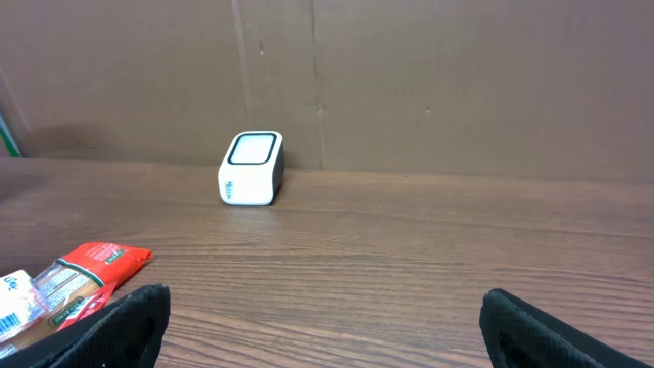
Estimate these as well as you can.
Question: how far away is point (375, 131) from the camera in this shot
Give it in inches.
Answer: 23.8 inches

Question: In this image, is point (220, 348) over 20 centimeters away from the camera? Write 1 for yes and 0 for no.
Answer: 1

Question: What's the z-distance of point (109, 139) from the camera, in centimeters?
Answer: 76.2 centimeters

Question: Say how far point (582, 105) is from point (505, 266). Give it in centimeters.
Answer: 31.8 centimeters

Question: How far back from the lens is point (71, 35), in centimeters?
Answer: 66.9 centimeters

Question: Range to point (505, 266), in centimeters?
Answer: 37.7 centimeters

